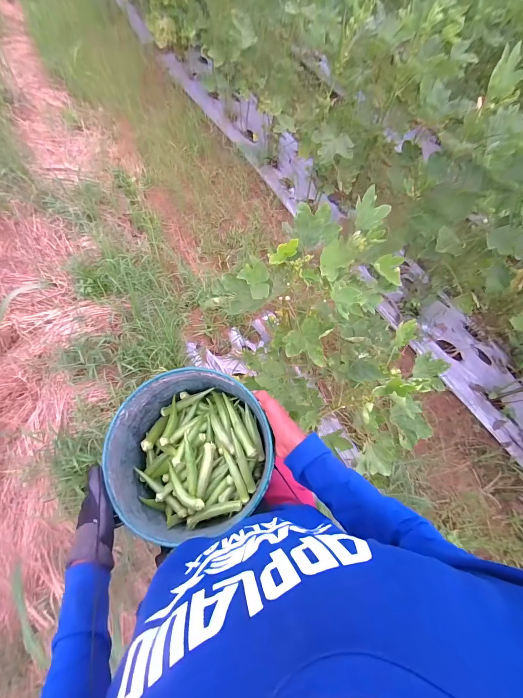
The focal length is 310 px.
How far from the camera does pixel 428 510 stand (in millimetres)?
1341

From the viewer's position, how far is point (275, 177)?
6.770 feet

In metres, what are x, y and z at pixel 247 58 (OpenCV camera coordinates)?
(-0.085, -1.694, 1.832)

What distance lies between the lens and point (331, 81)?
1468mm

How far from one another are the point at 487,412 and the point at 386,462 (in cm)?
110.5

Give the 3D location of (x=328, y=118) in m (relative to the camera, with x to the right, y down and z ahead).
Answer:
(0.317, -1.107, 1.521)

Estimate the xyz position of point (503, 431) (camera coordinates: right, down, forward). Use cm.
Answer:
(118.9, 40.9, 155.2)

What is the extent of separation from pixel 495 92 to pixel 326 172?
91.6 centimetres

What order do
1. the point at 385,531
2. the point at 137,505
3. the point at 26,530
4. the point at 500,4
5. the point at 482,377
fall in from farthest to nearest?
the point at 500,4 > the point at 482,377 > the point at 26,530 > the point at 137,505 > the point at 385,531

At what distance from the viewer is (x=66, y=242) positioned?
1.558 meters

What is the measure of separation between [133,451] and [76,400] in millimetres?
751

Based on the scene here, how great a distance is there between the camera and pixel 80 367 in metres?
1.241

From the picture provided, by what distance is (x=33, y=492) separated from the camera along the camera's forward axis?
122.4 centimetres

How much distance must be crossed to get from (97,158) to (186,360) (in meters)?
1.421

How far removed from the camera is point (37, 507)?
1.196 metres

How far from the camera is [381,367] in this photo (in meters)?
1.030

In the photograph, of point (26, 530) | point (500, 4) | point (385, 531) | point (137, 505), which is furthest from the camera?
point (500, 4)

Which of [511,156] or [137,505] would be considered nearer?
[137,505]

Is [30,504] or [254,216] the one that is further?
[254,216]

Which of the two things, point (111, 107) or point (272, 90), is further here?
point (111, 107)

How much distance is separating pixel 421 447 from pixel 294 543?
1.549 meters

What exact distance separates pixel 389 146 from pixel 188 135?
4.547 feet

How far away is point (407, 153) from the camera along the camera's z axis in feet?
5.233
